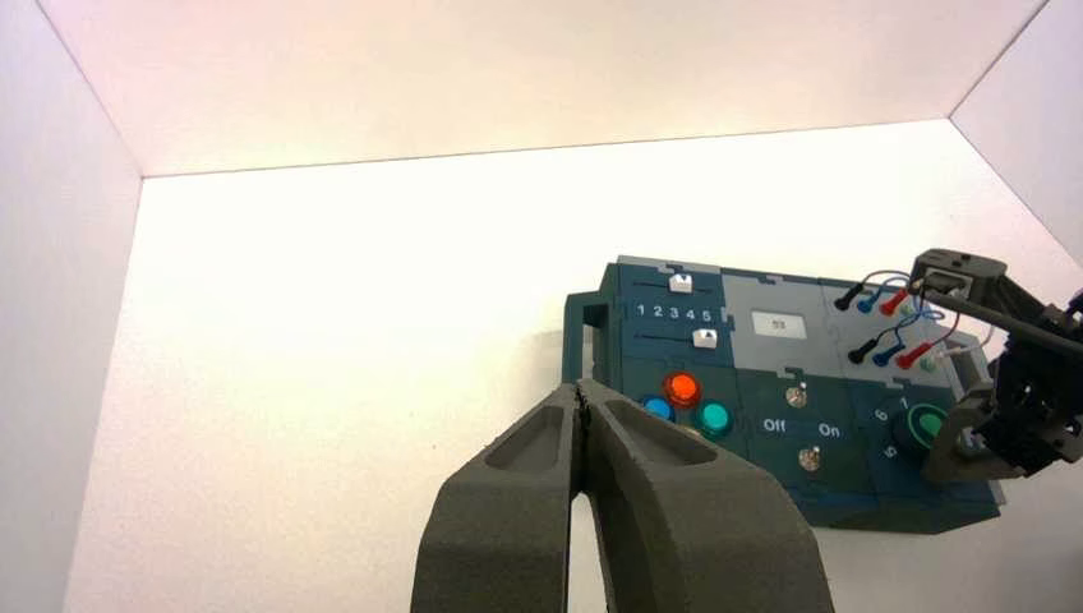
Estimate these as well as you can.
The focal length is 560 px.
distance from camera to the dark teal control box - 47.4 centimetres
